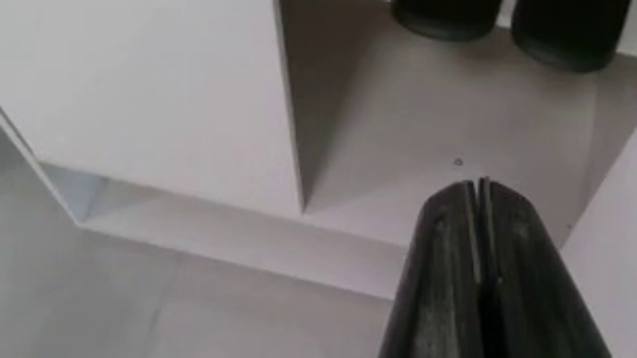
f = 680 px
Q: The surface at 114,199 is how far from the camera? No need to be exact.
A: Around 81 centimeters.
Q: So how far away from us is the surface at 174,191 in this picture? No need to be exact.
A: Around 74 centimeters.
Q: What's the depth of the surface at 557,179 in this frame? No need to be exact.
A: Around 69 centimeters.
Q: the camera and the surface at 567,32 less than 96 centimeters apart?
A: Yep.
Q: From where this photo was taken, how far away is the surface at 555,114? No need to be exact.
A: Around 75 centimeters.
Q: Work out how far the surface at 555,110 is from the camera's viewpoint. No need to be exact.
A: Around 75 centimeters.
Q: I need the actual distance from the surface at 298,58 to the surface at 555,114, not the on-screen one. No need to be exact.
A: Around 30 centimeters.
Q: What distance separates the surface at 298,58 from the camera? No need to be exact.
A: Around 80 centimeters.
